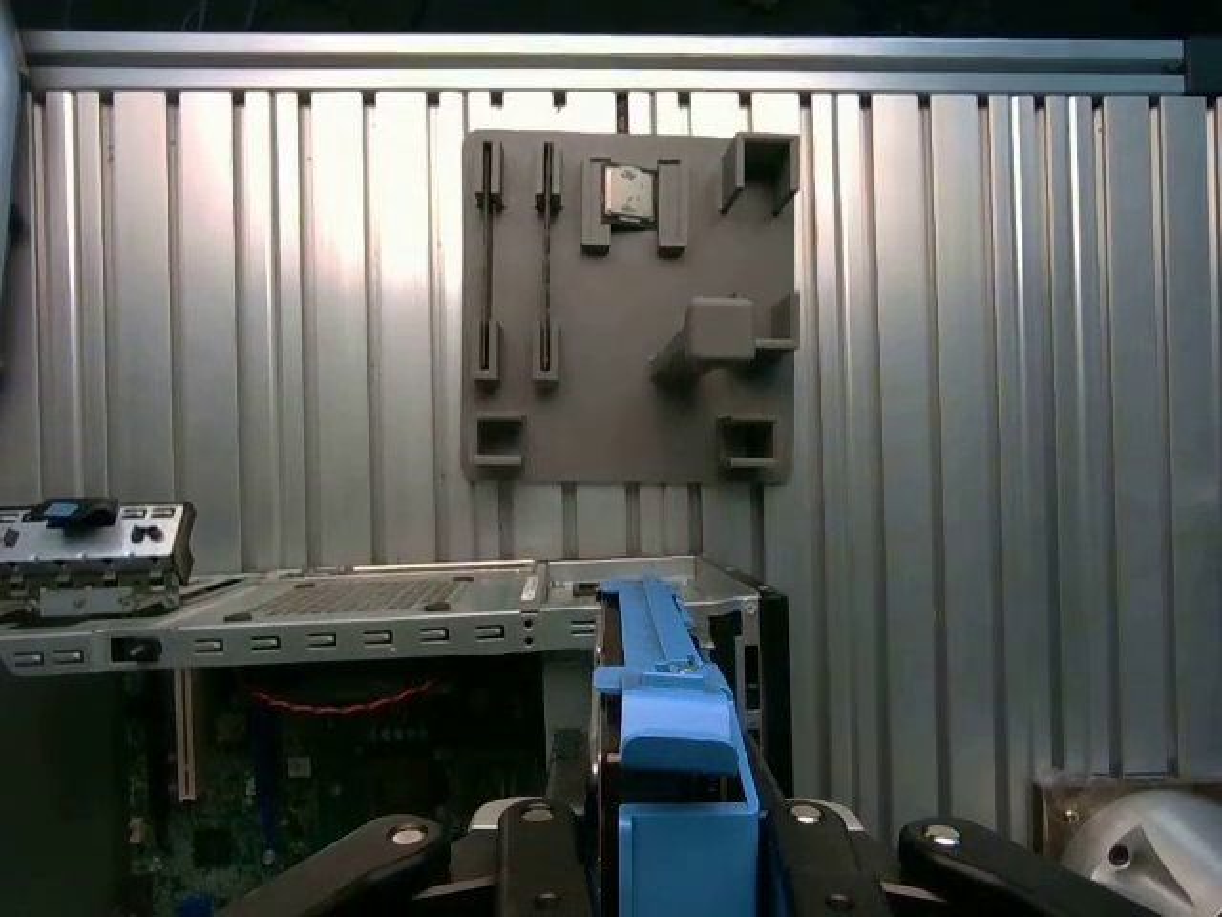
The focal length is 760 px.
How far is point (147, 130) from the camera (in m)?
0.46
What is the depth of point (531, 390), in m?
0.46
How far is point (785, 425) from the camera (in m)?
0.47
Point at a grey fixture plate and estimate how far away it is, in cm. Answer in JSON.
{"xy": [587, 419], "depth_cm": 46.8}
